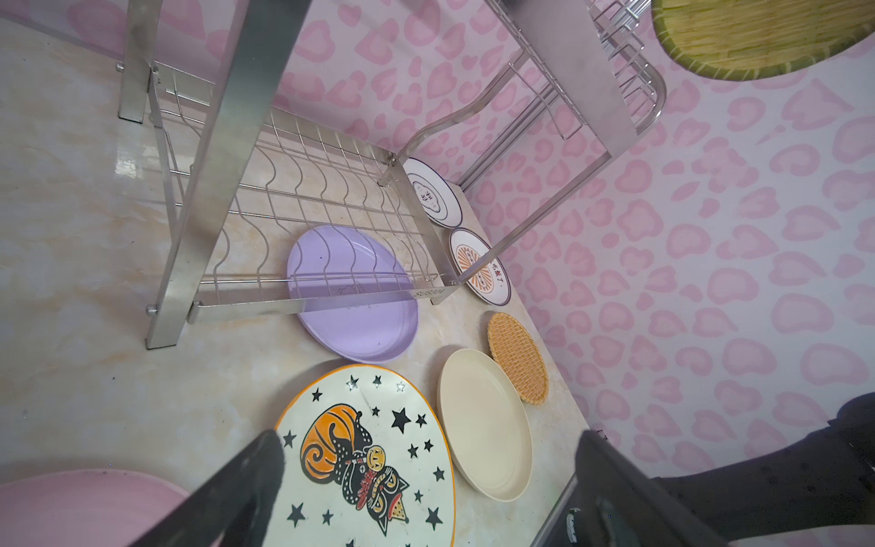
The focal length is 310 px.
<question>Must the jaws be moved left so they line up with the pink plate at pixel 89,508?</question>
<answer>Yes.</answer>
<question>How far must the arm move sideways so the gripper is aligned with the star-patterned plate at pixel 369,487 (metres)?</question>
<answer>0.054 m to the left.</answer>
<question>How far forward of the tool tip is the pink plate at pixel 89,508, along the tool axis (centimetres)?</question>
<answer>5.5 cm.</answer>
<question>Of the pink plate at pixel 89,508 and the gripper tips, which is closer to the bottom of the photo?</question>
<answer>The pink plate at pixel 89,508.</answer>
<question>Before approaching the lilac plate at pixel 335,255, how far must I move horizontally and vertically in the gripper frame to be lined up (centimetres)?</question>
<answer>12.1 cm to the left, 8.3 cm down.</answer>
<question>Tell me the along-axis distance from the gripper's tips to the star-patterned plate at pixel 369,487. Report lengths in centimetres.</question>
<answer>12.5 cm.</answer>
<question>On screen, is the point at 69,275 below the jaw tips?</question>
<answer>No.</answer>
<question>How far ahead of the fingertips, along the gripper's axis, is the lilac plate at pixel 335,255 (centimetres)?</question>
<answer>33.2 cm.</answer>
